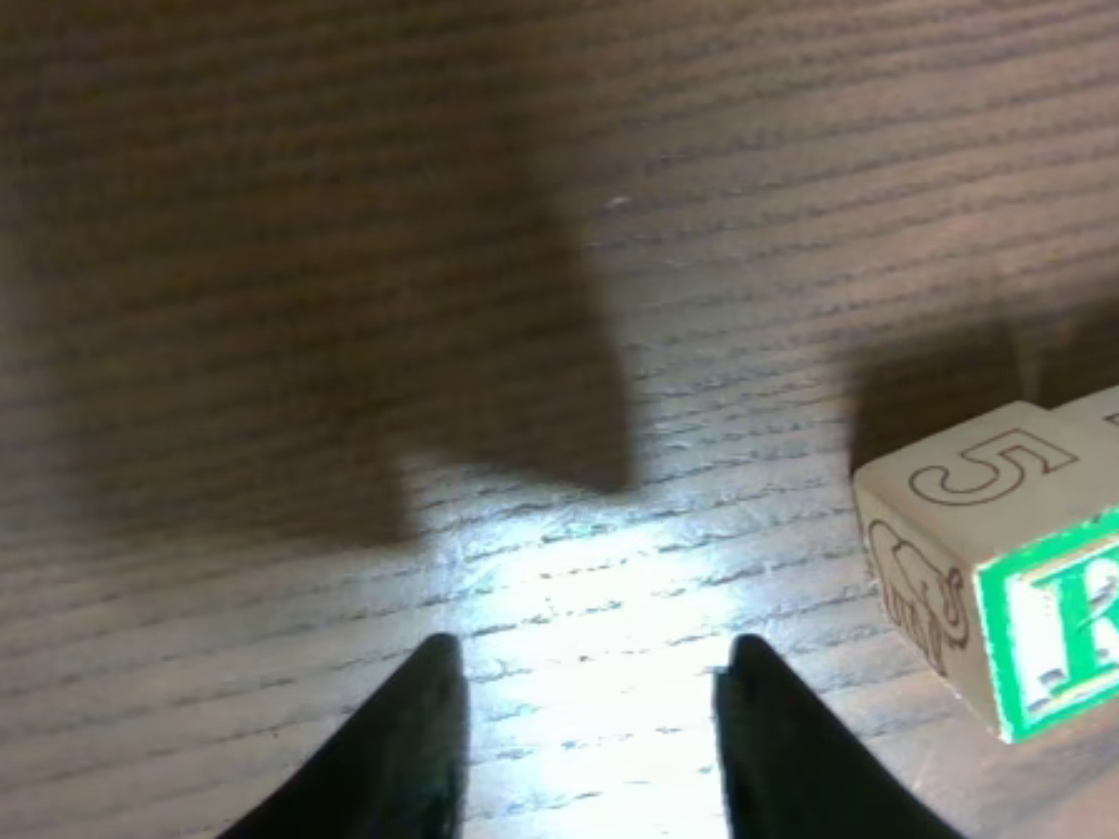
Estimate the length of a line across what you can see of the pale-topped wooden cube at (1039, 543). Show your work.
True size ≈ 4.0 cm
Endpoints: (985, 417), (1106, 700)
Size in the image = √((1106 − 985)² + (700 − 417)²) = 308 px
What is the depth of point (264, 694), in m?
0.114
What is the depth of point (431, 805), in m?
0.081
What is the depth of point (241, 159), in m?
0.094
